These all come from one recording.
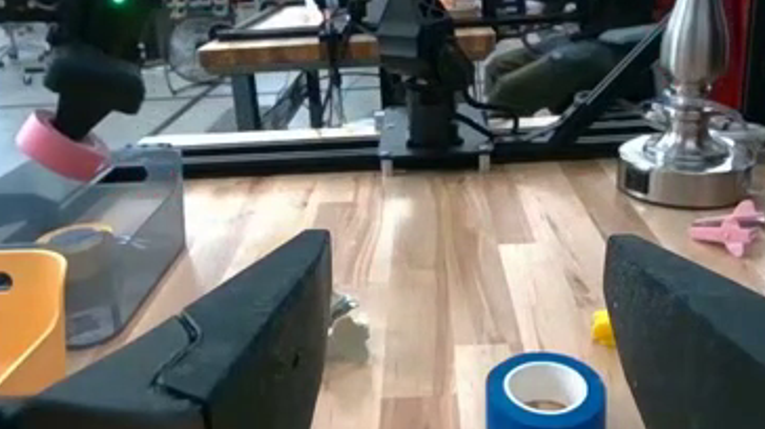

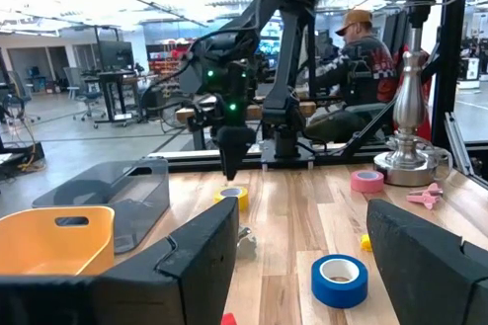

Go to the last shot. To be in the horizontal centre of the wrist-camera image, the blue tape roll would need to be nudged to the left.
